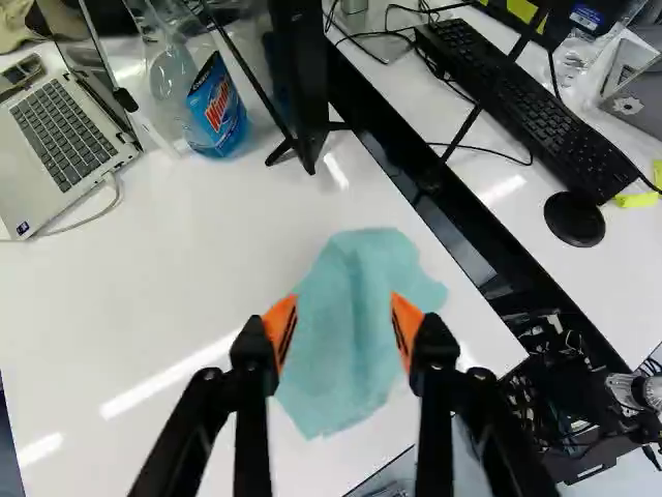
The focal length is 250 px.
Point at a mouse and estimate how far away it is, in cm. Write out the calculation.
Location: (573, 220)
Endpoints: (557, 193), (592, 245)
Size in pixels = sqrt((592 - 557)^2 + (245 - 193)^2) = 63 px
Actual size ≈ 8.9 cm
Depth = focal length * actual size / size in pixels = 250 * 8.9 / 63 = 35.3 cm
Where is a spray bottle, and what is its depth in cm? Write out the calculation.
Location: (215, 111)
Endpoints: (148, 84), (225, 66)
Size in pixels = sqrt((225 - 148)^2 + (84 - 66)^2) = 79 px
Actual size ≈ 9.9 cm
Depth = focal length * actual size / size in pixels = 250 * 9.9 / 79 = 31.3 cm
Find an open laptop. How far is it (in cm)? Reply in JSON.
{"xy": [64, 137], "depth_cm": 40.4}
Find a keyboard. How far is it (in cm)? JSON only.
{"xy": [527, 109], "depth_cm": 38.8}
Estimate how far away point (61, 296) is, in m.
0.330
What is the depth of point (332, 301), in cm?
31.4
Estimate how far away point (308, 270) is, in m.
0.340
